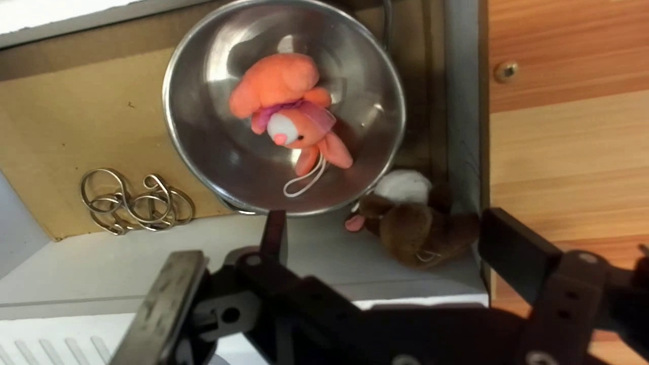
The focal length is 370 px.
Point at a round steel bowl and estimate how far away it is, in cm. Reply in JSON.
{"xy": [203, 147], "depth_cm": 22.0}
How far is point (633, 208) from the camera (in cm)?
14.6
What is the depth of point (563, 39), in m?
0.12
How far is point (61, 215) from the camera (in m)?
0.30
